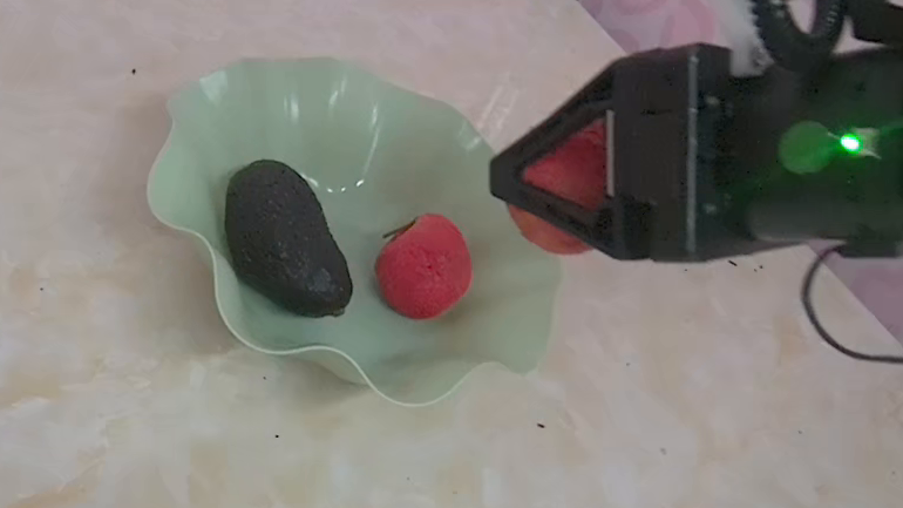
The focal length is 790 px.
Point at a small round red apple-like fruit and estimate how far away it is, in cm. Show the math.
Pixel: (422, 266)
Edge pixels: (383, 297), (467, 241)
Size in pixels = √((467 - 383)² + (297 - 241)²) = 101 px
Real size ≈ 5.5 cm
Depth = focal length · real size / size in pixels = 790 · 5.5 / 101 = 43.0 cm
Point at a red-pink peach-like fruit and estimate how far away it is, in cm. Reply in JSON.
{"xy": [569, 173], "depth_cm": 31.4}
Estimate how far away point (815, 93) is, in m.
0.24
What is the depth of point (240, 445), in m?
0.38
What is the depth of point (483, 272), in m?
0.46
